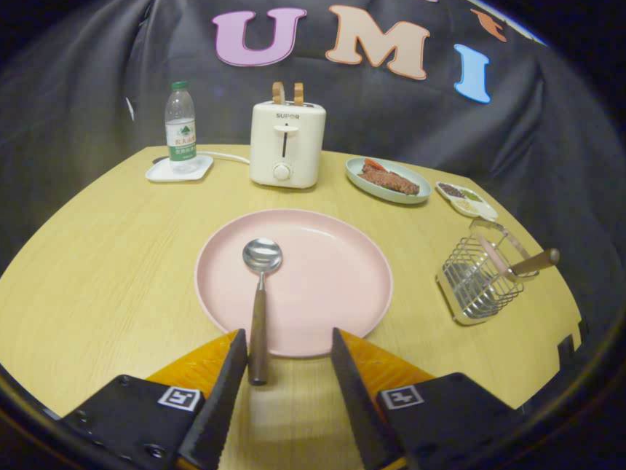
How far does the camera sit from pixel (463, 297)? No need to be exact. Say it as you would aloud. twenty-three centimetres
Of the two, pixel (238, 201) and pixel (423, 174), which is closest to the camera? pixel (238, 201)
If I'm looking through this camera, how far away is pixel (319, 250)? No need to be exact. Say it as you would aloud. thirty centimetres
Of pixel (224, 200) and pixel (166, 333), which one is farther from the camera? pixel (224, 200)
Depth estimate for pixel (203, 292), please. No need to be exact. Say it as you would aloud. twenty centimetres
